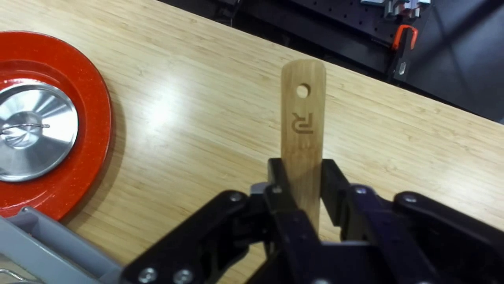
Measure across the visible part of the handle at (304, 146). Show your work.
Physical span ≈ 2.3 cm
Edge pixels: (280, 146), (322, 146)
Span in the image = 322 - 280 = 42 px
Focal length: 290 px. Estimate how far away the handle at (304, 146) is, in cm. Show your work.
Depth = focal length × physical span / span in the image = 290 × 2.3 / 42 = 15.9 cm
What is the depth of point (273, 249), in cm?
10.5
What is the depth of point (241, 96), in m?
0.36
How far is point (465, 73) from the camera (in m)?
0.45
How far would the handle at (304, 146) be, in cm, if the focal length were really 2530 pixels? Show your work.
Depth = focal length × physical span / span in the image = 2530 × 2.3 / 42 = 138.5 cm
